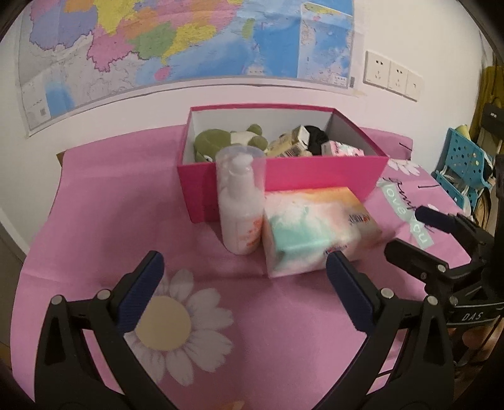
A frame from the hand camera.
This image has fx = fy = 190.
1. If a plate must go to the left of both the pastel tissue pack and the green plush frog in the image, which one must it go beside, the pastel tissue pack or the green plush frog?
(A) the green plush frog
(B) the pastel tissue pack
(A) the green plush frog
2. Loading items starting from the right side of the image, is the green plush frog loaded after or before the pastel tissue pack?
(A) before
(B) after
(B) after
